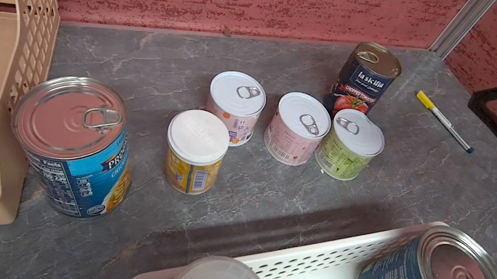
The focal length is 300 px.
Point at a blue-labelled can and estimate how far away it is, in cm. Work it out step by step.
Location: (71, 113)
Opposite edges: (50, 80), (114, 207)
Apparent size = sqrt((114 - 50)^2 + (207 - 80)^2) = 142 px
True size: about 13.0 cm
Depth = focal length * true size / apparent size = 300 * 13.0 / 142 = 27.5 cm
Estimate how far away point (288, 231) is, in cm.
37.0
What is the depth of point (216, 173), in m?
0.353
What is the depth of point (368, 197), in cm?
43.3
